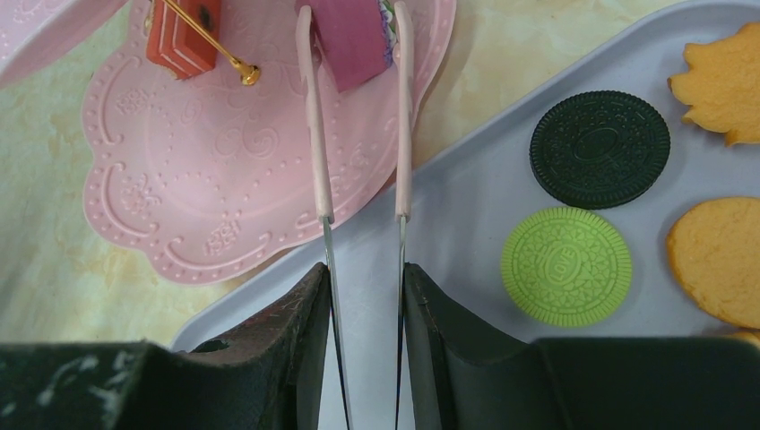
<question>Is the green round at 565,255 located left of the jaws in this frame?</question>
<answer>no</answer>
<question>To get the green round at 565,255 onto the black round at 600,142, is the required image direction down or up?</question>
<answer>up</answer>
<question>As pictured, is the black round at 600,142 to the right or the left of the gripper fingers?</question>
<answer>right</answer>
